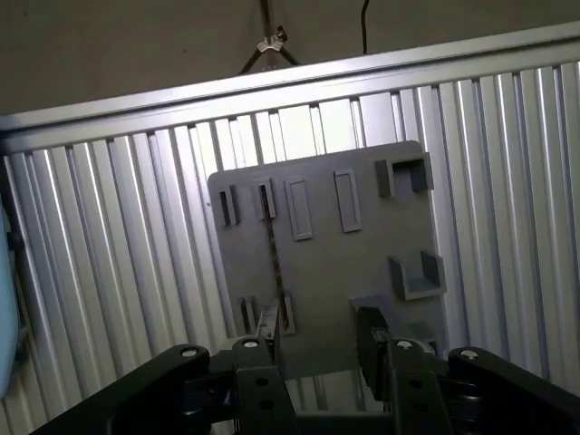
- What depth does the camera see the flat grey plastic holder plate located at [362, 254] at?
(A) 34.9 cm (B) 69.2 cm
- (A) 34.9 cm
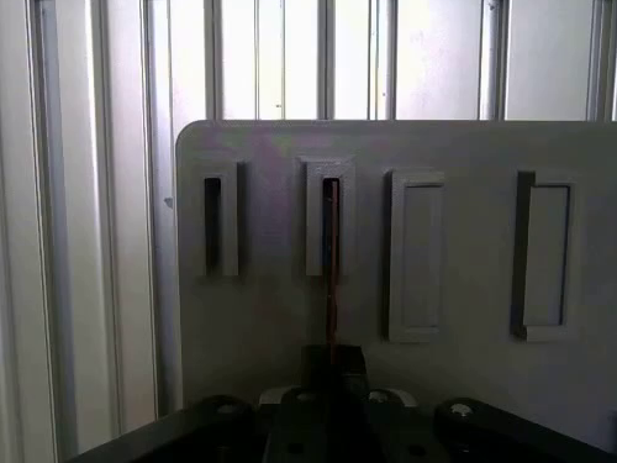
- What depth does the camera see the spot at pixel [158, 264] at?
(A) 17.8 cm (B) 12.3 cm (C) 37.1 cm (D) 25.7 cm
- (A) 17.8 cm
